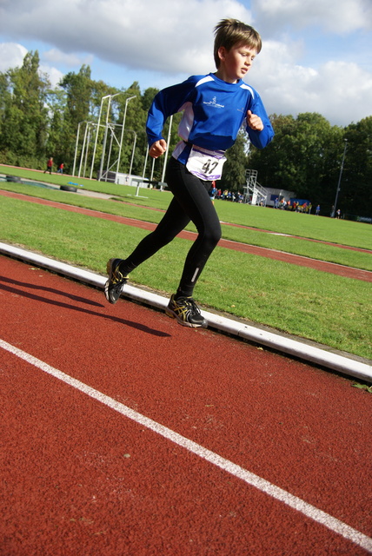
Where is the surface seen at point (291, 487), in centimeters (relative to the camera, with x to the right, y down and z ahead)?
(48, 95, 245)

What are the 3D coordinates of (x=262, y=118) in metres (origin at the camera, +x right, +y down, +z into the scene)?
(0.65, -1.36, 4.59)

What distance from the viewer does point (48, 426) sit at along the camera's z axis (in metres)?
2.71

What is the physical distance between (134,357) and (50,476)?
68.0 inches

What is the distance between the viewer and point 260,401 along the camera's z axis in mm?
3465

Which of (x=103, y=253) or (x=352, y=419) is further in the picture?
(x=103, y=253)

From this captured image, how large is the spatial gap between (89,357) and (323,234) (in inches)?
889

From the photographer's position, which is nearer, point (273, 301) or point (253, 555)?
point (253, 555)

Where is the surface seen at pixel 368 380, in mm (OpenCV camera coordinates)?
(1395, 782, 4125)

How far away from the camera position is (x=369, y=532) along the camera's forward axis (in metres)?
2.18

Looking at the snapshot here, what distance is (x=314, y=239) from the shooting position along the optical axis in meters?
20.8

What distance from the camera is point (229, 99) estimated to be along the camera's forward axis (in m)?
4.34

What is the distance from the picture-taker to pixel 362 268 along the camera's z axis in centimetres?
1281

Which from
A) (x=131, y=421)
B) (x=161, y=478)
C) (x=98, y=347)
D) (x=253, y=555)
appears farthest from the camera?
(x=98, y=347)

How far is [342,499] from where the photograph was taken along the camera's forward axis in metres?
2.42

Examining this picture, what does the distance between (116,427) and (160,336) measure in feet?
6.19

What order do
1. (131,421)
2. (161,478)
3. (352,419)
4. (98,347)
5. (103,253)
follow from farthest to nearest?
(103,253), (98,347), (352,419), (131,421), (161,478)

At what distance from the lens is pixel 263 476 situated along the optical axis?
8.27 feet

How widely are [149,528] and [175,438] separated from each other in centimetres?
75

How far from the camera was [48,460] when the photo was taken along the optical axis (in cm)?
239

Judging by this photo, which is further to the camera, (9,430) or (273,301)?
(273,301)

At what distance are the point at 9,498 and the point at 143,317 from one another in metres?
3.20

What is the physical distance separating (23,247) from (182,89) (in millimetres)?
4403
